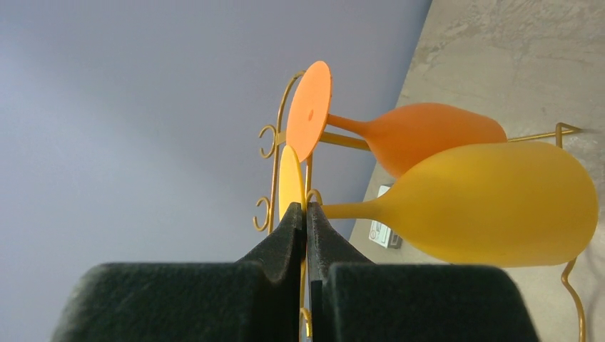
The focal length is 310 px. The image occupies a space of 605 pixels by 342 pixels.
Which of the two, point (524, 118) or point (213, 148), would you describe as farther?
point (213, 148)

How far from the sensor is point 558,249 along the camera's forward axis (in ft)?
0.486

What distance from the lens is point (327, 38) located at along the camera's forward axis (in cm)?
58.1

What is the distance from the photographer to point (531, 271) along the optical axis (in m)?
0.385

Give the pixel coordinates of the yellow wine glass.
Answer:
(492,203)

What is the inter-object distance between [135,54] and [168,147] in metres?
0.153

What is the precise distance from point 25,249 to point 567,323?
774mm

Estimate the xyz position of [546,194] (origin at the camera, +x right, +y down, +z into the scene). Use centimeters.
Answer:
(11.1, 0.8, 14.3)

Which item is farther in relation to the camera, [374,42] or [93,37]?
[374,42]

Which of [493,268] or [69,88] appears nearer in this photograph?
[493,268]

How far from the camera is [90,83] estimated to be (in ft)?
1.525

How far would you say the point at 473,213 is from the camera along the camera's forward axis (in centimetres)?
14.3

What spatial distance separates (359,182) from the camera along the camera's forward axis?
2.347ft

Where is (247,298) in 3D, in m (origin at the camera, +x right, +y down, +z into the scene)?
(-0.006, 0.013, 0.033)

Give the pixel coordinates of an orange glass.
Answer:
[428,132]

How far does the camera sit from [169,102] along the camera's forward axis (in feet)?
1.686

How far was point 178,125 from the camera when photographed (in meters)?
0.531

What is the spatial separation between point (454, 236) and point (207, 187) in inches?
20.02

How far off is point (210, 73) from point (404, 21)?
15.87 inches
